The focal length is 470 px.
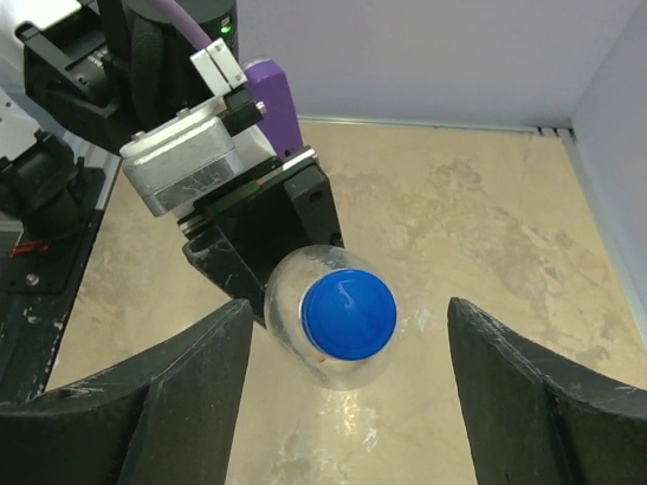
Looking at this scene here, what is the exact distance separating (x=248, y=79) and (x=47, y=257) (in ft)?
1.081

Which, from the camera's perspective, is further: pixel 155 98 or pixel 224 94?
pixel 155 98

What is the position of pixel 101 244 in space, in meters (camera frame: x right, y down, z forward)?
(-0.284, 0.003, 0.612)

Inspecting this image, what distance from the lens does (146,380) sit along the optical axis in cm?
8.4

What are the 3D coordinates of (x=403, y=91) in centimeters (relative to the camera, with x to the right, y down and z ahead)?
(13.7, -25.6, 78.8)

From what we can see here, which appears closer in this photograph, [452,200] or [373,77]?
[452,200]

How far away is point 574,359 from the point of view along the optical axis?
1.785 feet

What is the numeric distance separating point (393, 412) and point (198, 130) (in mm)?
412

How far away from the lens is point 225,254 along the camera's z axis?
234mm

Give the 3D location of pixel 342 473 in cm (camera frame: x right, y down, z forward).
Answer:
(1.9, 23.4, 46.3)

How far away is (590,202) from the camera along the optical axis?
2.284 ft

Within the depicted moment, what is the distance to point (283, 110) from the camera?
0.543 meters

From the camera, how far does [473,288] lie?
1.956ft

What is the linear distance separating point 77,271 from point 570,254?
2.137 ft

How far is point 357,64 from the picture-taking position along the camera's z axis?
2.454ft

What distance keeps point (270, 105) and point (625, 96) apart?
1.773 feet

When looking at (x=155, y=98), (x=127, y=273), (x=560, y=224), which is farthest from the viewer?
(x=560, y=224)

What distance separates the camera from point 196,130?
0.180m

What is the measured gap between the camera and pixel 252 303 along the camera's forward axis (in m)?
0.258

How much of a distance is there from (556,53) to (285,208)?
676 millimetres

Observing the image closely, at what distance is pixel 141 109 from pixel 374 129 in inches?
21.45

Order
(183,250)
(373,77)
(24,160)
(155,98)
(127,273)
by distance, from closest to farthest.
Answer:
(183,250) → (155,98) → (24,160) → (127,273) → (373,77)

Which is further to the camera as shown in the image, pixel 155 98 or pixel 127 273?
pixel 127 273
